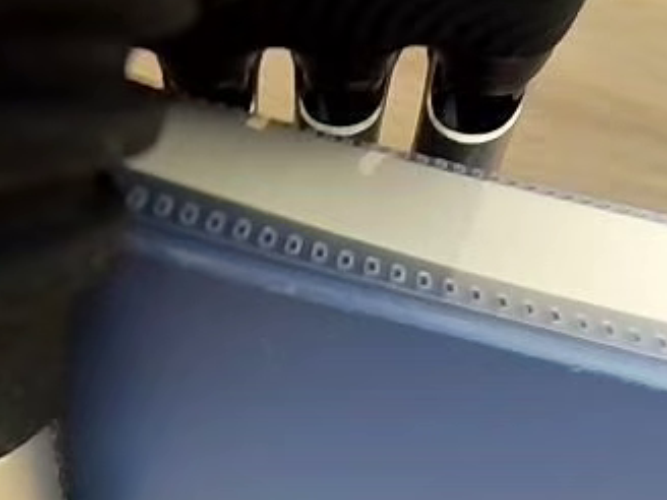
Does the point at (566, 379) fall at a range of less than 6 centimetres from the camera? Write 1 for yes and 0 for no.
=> 0
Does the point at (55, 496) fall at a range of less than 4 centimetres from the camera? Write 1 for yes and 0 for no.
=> 0
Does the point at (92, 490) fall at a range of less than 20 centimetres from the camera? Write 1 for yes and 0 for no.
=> 1
